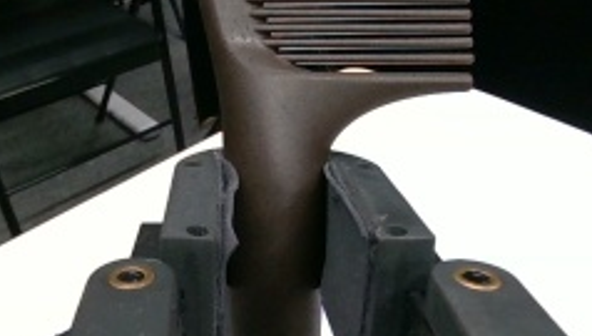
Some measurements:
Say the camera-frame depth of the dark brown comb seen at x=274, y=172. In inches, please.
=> approximately 3.9 inches
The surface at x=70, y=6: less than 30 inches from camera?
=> nope
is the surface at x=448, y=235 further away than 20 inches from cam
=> nope
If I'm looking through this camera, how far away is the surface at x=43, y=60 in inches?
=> approximately 37.7 inches
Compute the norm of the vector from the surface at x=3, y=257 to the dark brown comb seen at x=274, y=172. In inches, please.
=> approximately 11.3 inches
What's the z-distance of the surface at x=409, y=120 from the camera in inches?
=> approximately 17.5 inches
